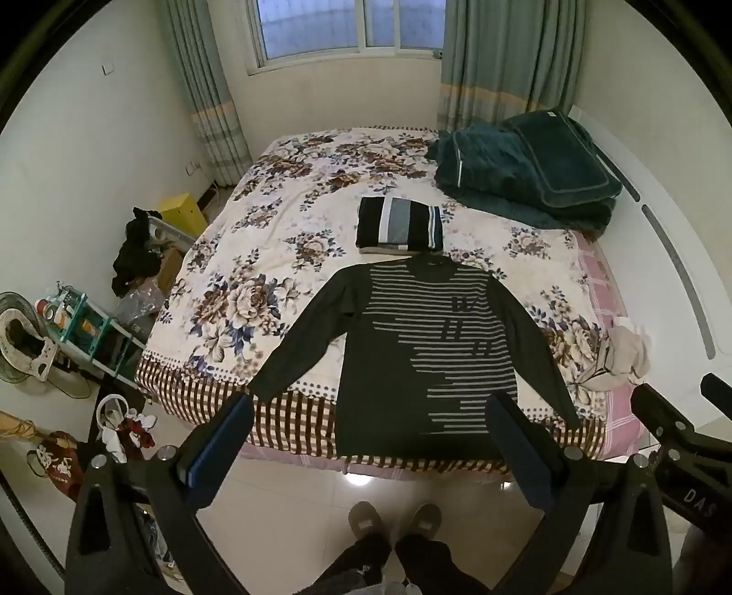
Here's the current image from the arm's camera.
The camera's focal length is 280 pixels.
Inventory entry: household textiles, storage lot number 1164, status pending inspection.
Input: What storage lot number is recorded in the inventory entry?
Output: The recorded storage lot number is 1164.
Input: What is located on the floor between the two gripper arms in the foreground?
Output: A person's feet in shoes
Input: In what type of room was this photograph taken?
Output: The photograph was taken in a bedroom.
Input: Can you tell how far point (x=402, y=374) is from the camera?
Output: 0.717 metres
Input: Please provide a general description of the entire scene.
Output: A bedroom contains a bed with a floral cover, on which a dark striped sweater is spread out beside a folded striped textile and a folded green blanket. A window with grey-green curtains is at the far end, and assorted belongings, including a fan, stand along the left side. A pair of gripper arms is visible in the foreground, and a person's feet are on the floor.
